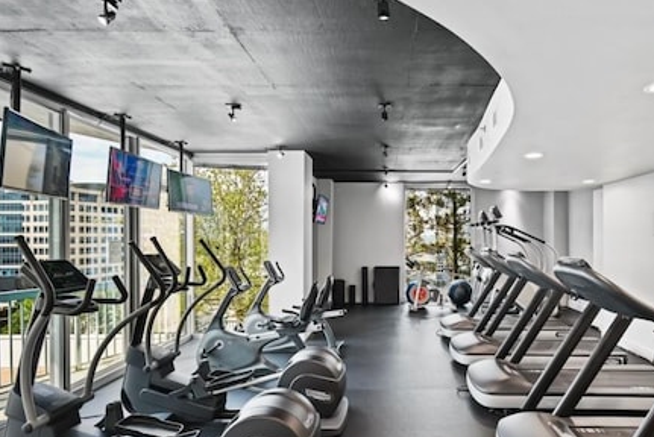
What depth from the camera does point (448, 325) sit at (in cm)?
668

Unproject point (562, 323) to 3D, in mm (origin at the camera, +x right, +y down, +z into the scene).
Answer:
(3835, 1715, 7062)

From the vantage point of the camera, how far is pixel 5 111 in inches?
137

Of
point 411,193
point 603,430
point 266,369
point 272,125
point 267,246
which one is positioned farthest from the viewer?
point 411,193

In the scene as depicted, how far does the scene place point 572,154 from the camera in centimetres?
451

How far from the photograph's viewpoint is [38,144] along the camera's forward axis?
12.7ft

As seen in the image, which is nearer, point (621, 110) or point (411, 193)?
point (621, 110)

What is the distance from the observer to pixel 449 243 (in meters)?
11.3

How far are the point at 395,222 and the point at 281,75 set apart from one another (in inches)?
287

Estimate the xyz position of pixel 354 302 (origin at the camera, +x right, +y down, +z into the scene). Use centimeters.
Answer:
(70, 204, 1109)

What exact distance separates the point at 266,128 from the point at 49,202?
8.46 feet

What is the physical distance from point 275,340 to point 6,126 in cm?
315

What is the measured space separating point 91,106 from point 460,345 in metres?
4.93

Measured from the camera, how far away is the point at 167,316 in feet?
25.0

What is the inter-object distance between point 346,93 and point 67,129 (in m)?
2.91

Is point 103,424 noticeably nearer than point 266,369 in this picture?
Yes

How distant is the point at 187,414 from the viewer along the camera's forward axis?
12.5ft

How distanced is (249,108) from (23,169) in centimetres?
232

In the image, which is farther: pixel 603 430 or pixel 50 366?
pixel 50 366

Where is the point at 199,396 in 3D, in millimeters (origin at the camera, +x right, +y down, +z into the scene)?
(-1016, 1459, 3871)

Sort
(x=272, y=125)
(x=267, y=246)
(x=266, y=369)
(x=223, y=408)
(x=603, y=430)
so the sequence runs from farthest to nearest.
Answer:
(x=267, y=246) > (x=272, y=125) > (x=266, y=369) > (x=223, y=408) > (x=603, y=430)

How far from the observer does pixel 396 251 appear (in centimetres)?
1113
